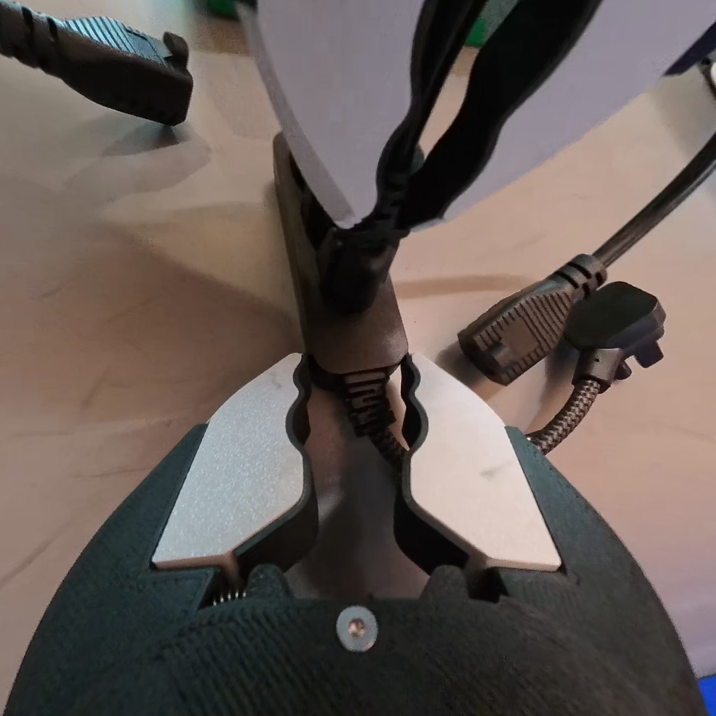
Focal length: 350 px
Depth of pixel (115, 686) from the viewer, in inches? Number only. 1.6
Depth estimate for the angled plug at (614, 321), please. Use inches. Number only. 6.1
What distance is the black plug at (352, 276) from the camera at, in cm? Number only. 11.7
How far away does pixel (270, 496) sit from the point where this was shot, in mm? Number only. 72
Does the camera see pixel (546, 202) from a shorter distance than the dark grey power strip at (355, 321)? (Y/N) N.
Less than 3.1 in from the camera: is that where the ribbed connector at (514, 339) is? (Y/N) N.
